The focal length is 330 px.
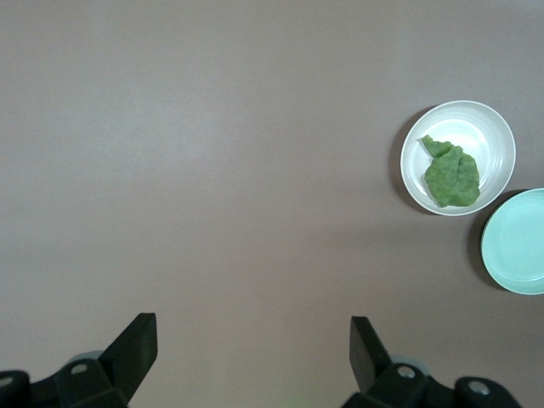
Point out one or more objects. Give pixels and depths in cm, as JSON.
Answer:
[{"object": "lettuce", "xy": [452, 174], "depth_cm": 57.0}, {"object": "beige plate", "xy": [492, 127], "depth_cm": 56.5}]

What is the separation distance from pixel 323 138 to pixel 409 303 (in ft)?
1.177

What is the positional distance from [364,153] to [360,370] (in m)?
0.504

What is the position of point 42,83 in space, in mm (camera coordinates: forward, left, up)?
(576, 409, 219)

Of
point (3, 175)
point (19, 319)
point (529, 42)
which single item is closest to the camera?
point (529, 42)

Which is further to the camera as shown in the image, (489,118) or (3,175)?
(3,175)

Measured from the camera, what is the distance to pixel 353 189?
1.974ft

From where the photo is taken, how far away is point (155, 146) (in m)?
0.592

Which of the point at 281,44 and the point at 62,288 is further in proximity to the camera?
the point at 62,288

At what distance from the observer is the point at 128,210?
0.612 metres

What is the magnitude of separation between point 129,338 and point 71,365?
2.2cm

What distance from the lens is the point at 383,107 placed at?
57.7 centimetres

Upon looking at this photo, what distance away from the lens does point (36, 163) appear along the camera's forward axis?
59.9 centimetres

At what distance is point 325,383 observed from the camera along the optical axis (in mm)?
666

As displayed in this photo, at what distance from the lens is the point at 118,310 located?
2.115ft

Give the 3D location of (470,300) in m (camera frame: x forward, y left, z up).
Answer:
(0.634, -0.380, -0.180)

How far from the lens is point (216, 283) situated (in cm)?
63.3

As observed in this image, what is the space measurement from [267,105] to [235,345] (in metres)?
0.464
